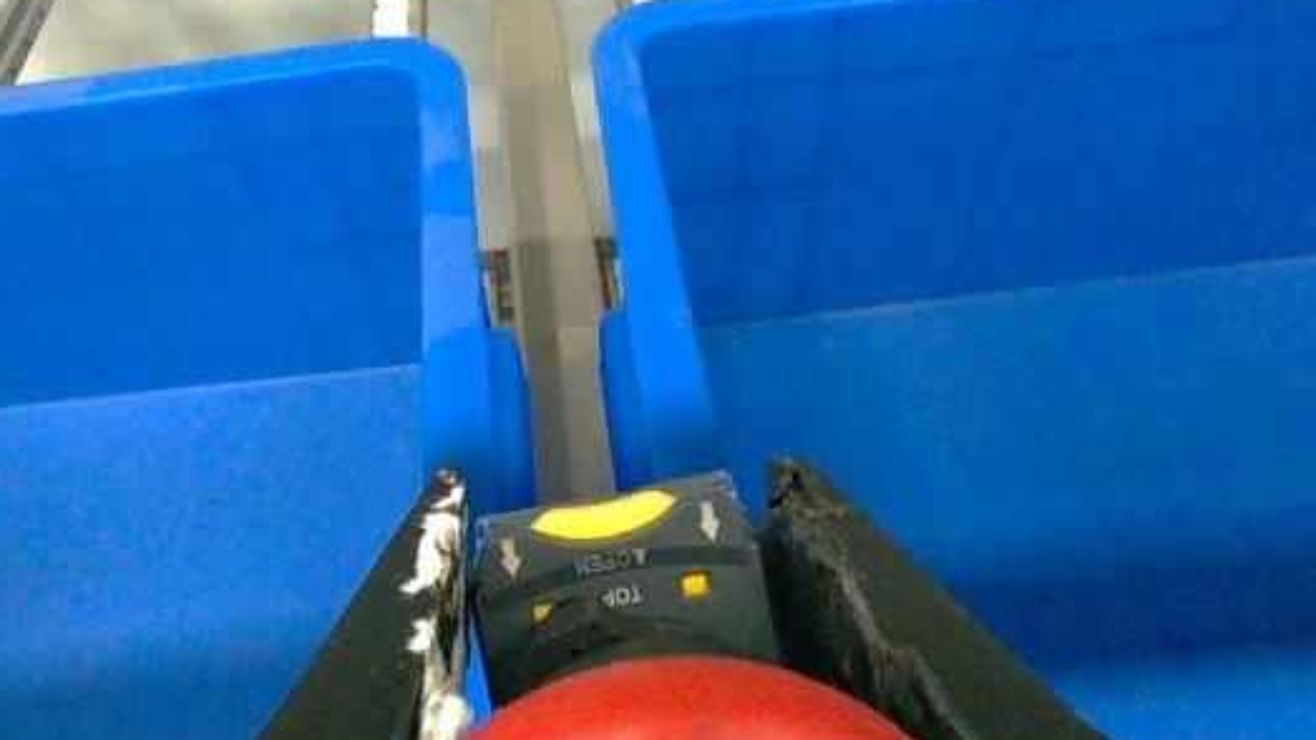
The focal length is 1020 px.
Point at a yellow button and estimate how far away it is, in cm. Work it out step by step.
Position in the image: (602, 522)
Edge pixels: (540, 532), (674, 505)
Size in the image = sqrt((674 - 540)^2 + (532 - 505)^2) = 137 px
Actual size ≈ 1.3 cm
Depth = focal length * actual size / size in the image = 1020 * 1.3 / 137 = 9.7 cm
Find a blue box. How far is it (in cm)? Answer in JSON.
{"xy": [967, 232], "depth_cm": 39.9}
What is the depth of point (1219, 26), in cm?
33.5
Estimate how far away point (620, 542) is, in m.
0.094
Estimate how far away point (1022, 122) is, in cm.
35.7
